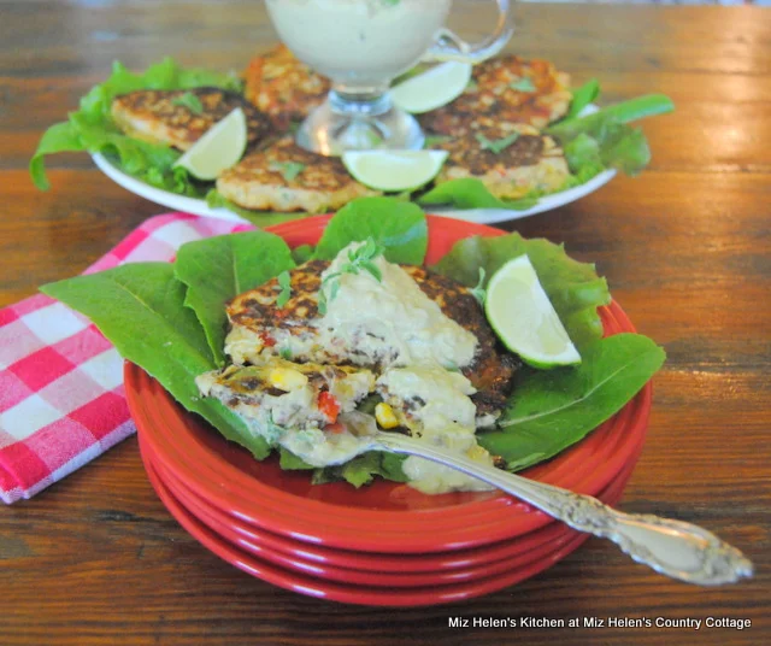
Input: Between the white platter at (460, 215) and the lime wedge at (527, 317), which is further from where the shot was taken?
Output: The white platter, I'd say.
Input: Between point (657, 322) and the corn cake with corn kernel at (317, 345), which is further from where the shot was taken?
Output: Point (657, 322), I'd say.
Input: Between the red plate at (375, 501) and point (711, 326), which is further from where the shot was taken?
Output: Point (711, 326), I'd say.
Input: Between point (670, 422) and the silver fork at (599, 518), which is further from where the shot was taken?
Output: Point (670, 422), I'd say.
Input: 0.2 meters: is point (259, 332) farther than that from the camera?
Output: yes
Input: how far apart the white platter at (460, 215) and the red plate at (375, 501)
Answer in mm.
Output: Roughly 223 millimeters.
